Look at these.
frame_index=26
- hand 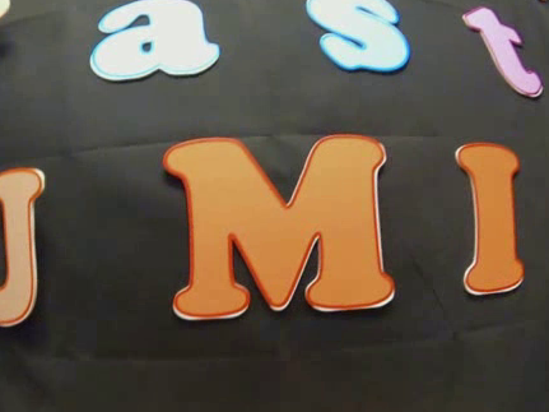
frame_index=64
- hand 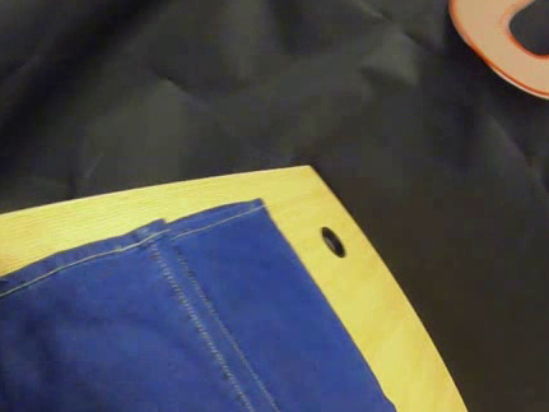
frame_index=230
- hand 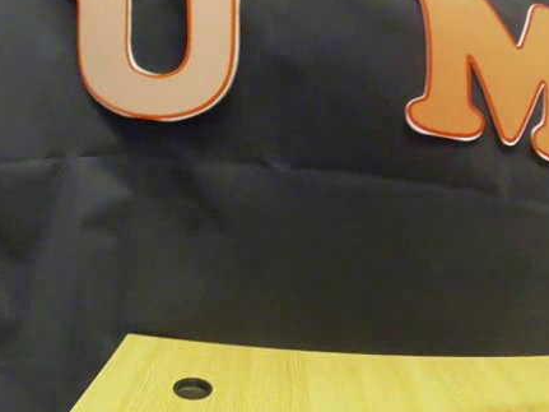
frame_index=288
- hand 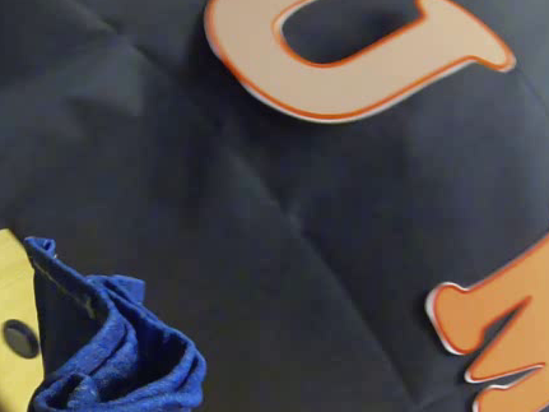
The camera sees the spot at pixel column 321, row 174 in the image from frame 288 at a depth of 48.9 cm.
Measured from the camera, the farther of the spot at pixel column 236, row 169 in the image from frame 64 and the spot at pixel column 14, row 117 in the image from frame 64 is the spot at pixel column 236, row 169 in the image from frame 64.
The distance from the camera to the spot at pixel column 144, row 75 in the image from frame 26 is 66.3 cm.
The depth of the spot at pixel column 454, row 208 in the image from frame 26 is 69.5 cm.
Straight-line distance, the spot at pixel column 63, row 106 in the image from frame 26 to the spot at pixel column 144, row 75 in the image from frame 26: 16.0 cm.
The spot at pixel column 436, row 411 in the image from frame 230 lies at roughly 52.6 cm from the camera.
